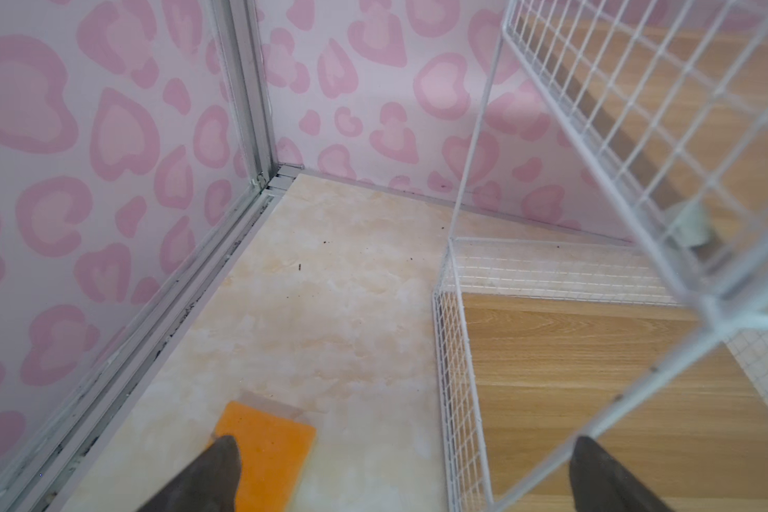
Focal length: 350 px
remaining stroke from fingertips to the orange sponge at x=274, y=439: 11 cm
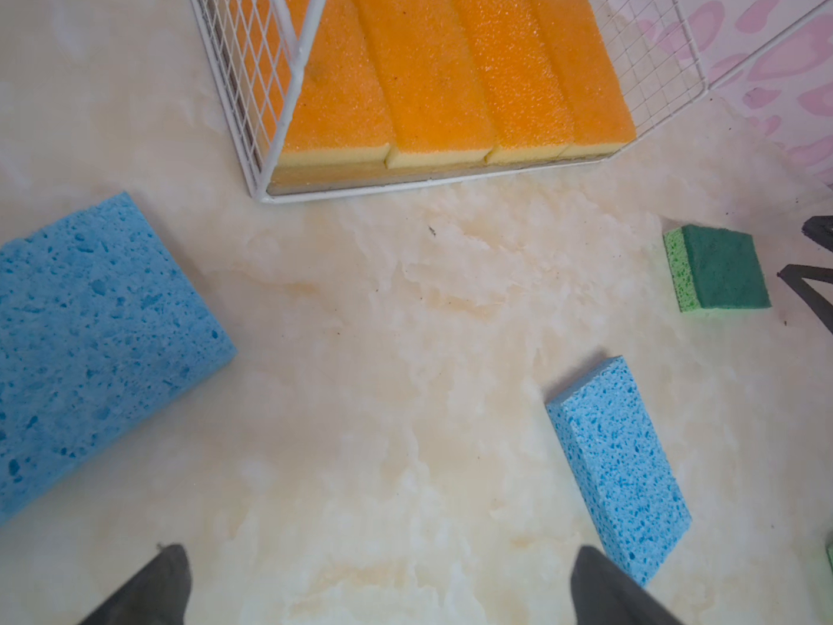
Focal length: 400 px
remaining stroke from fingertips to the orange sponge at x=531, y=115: 23 cm
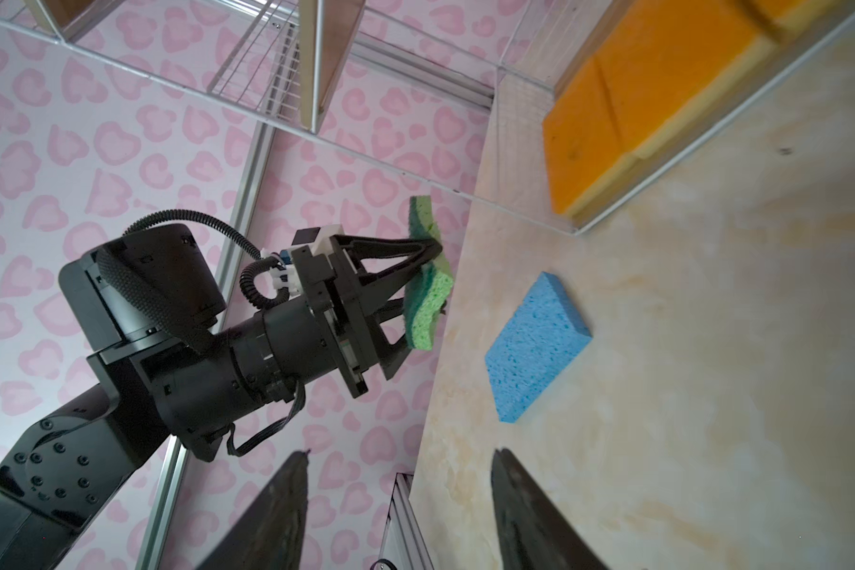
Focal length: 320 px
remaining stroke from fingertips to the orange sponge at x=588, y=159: 20 cm
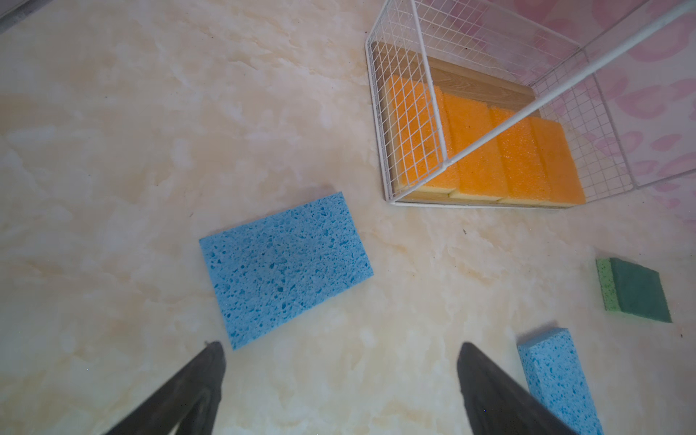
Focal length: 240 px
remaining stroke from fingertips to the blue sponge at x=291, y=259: 10 cm
